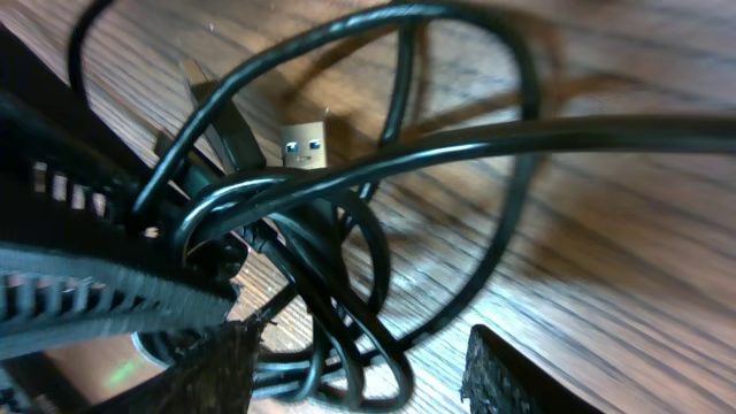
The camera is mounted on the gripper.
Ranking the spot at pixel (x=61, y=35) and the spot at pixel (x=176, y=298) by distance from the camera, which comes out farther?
spot at pixel (x=61, y=35)

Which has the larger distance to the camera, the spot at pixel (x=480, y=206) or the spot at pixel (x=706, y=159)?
spot at pixel (x=480, y=206)

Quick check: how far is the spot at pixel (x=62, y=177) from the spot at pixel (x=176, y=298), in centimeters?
3.7

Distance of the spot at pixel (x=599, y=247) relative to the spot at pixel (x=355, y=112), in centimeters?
7.7

